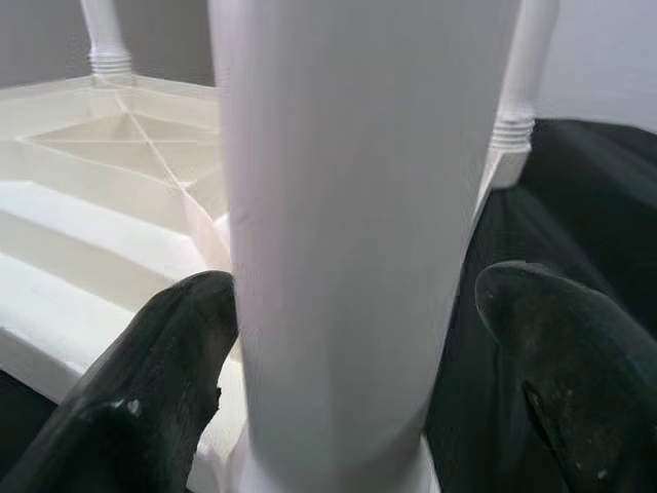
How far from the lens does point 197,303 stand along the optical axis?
0.071m

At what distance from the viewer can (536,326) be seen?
7.7cm

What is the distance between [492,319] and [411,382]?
24 millimetres

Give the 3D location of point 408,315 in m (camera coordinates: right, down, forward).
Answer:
(0.012, 0.010, 0.060)

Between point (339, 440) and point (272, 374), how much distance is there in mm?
17

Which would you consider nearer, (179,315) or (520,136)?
(179,315)

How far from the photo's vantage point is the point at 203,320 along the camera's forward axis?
7.4cm

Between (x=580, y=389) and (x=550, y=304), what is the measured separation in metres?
0.014

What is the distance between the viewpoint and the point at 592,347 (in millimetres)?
65

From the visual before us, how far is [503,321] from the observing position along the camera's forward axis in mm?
78

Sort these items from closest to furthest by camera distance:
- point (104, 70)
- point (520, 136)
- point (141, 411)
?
point (141, 411) → point (520, 136) → point (104, 70)

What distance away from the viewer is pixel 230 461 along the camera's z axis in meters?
0.096

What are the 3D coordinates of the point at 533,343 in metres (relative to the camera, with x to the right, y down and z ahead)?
(0.039, 0.019, 0.077)

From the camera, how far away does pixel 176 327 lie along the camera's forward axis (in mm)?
69

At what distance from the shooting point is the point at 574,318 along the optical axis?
0.068 m

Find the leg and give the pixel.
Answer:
(358, 225)

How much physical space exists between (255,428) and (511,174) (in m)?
0.283

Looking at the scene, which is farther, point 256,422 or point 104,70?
point 104,70
